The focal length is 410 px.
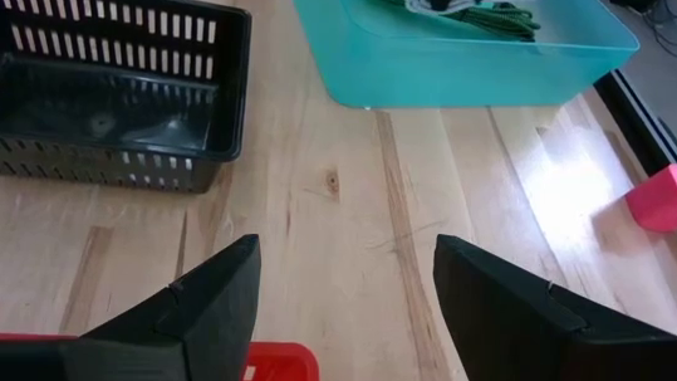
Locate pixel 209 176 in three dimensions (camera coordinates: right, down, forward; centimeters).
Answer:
(-6.4, -0.7, 19.9)

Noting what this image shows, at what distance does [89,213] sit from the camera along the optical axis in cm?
19.9

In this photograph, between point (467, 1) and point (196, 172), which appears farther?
point (467, 1)

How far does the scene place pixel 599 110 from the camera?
395 millimetres

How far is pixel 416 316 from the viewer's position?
8.73 inches

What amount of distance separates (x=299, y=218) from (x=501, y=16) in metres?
0.292

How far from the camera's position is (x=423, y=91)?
0.300 metres

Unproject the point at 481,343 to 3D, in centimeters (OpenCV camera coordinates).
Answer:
(2.9, 3.1, 8.6)

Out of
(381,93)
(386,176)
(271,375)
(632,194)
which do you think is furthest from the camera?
(632,194)

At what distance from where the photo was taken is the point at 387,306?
220mm

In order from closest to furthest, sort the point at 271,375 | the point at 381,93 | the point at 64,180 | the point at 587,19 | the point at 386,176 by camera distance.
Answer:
the point at 271,375 < the point at 64,180 < the point at 386,176 < the point at 381,93 < the point at 587,19

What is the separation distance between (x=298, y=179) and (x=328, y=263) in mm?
56

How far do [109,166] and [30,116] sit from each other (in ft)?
0.260

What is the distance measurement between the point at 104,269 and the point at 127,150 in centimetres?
6.1

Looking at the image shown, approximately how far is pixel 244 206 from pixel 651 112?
0.375 metres

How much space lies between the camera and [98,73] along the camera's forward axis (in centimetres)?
24.5

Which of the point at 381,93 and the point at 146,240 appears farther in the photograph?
the point at 381,93

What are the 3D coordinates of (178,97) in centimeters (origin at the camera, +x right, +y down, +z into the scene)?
(-10.2, -5.9, 25.4)

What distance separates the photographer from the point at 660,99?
7.628ft

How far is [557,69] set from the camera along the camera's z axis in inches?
12.70

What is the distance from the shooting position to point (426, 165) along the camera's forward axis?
287 mm

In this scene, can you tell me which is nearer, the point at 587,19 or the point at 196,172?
the point at 196,172

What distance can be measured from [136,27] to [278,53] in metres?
0.106
